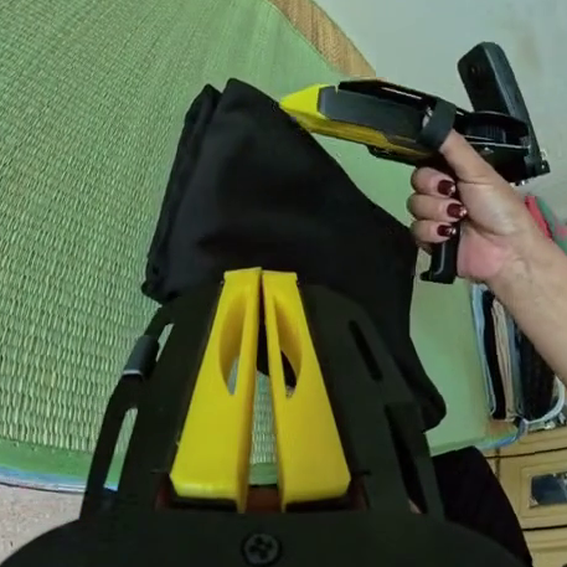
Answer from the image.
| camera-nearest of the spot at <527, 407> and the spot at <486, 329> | the spot at <527, 407> |
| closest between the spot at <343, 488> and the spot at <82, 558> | the spot at <82, 558> |
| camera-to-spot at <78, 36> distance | 25.7 cm |
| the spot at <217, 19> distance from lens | 43.8 cm |
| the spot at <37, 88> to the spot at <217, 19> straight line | 34.2 cm |
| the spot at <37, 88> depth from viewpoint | 21.7 cm |
